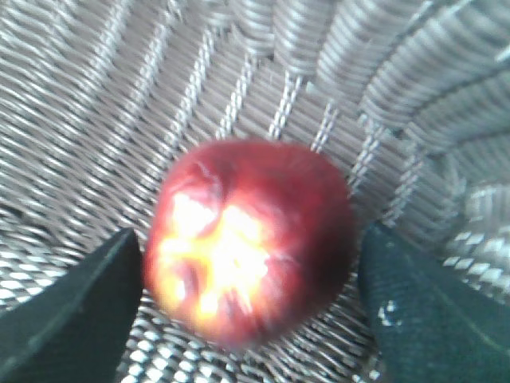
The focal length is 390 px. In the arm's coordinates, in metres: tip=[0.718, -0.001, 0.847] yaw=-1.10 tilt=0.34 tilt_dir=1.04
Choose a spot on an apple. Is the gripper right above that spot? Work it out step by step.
Apple: at (273, 251)
Going straight down, the gripper lands at: (252, 259)
Offset right in the picture: about 0.009 m
Offset up in the picture: about 0.012 m
Picture right, in the arm's axes = (cos(yaw), sin(yaw)) = (cos(-1.10), sin(-1.10)) = (0.454, -0.891)
Picture up, in the arm's axes = (-sin(yaw), cos(yaw)) = (0.891, 0.454)
Move = offset right * picture right + offset up * picture up = 0.009 * (0.454, -0.891) + 0.012 * (0.891, 0.454) = (0.015, -0.003) m
New position = tip + move = (0.718, -0.001) + (0.015, -0.003) = (0.733, -0.004) m
Length of the move = sqrt(0.015^2 + (-0.003)^2) = 0.015 m
Lined up (within 0.02 m)? 0.015 < 0.02, so yes
